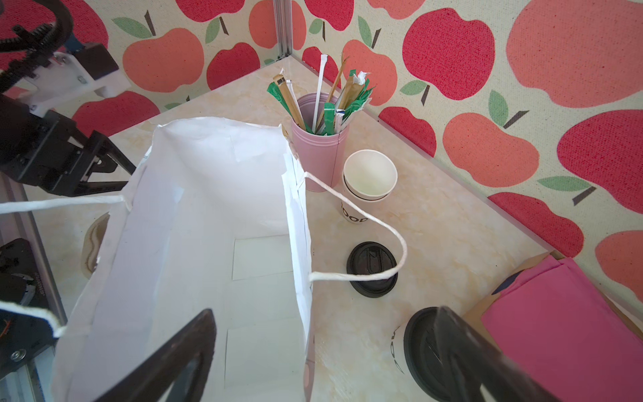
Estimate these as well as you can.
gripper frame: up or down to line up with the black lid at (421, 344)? down
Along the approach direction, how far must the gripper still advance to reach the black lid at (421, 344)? 9.0 cm
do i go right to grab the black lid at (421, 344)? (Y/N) Y
